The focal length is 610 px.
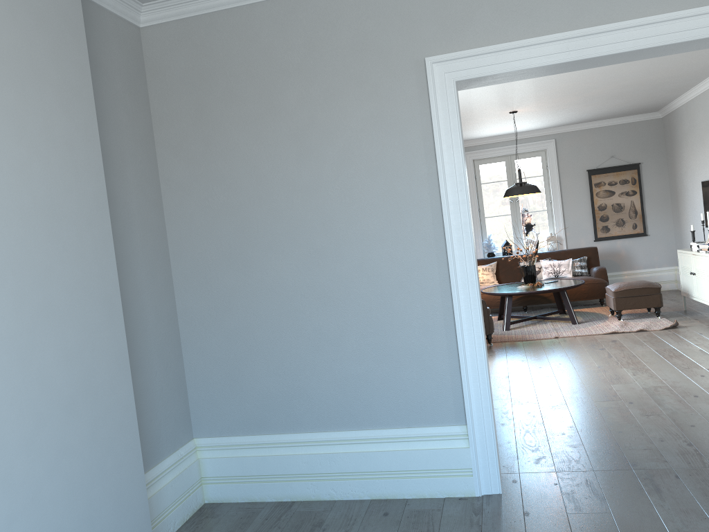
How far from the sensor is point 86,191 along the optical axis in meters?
2.34

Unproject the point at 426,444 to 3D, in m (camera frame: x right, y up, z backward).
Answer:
(0.37, -0.93, -3.14)

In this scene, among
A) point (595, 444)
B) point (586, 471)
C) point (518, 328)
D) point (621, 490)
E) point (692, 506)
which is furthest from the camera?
point (518, 328)

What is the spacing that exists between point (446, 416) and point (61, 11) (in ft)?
8.14

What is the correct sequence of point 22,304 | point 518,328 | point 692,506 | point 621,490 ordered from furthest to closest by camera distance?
point 518,328, point 621,490, point 692,506, point 22,304

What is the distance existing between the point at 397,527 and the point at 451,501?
1.16ft

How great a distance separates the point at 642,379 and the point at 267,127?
3.52 m

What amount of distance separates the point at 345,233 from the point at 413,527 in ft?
4.78

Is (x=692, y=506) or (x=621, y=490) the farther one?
(x=621, y=490)

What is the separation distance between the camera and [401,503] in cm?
311

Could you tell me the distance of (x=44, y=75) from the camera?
2.18 m

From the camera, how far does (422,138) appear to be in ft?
10.1

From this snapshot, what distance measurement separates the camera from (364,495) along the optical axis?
3216 millimetres

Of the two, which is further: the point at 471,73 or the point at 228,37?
the point at 228,37

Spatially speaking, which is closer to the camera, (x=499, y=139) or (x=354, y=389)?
(x=354, y=389)

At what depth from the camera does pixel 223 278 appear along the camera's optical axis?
3.36m

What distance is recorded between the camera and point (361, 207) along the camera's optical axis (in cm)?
317

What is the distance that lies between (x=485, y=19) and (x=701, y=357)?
3840mm

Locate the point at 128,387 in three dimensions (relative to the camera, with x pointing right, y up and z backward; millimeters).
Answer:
(-905, -502, -2457)

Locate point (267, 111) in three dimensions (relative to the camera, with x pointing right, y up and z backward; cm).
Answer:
(-46, 79, -325)

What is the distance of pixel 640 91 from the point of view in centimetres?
753

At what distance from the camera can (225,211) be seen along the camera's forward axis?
333 centimetres

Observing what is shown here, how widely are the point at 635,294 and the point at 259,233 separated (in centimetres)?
548
